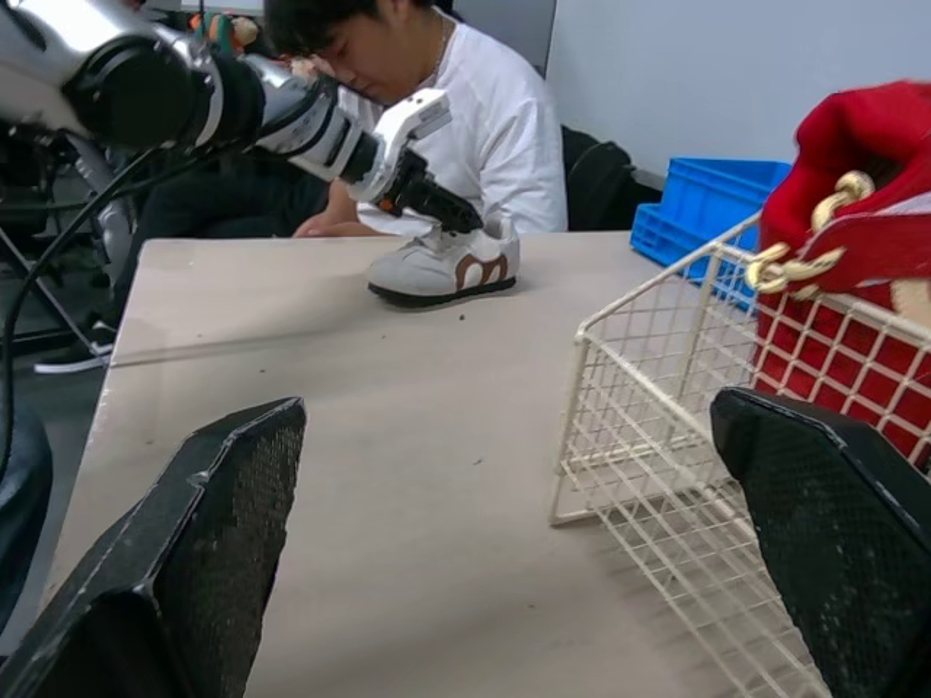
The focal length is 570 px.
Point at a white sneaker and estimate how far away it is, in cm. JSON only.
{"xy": [441, 268], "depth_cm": 49.8}
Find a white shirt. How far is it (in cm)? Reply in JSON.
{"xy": [496, 156], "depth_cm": 86.3}
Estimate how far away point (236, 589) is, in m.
0.070
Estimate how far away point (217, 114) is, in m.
0.326
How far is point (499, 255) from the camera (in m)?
0.525
